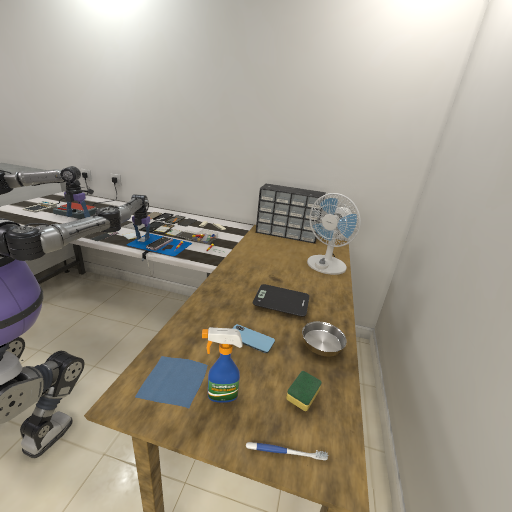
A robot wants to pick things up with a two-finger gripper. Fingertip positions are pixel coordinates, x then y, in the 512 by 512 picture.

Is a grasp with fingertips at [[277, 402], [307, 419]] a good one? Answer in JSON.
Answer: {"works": false, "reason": "misses"}

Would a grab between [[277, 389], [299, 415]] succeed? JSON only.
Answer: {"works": false, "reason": "slips"}

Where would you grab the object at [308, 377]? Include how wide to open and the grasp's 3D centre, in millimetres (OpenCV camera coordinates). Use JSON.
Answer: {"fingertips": [[290, 383], [317, 401]], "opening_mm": 86, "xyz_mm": [135, 383, 800]}

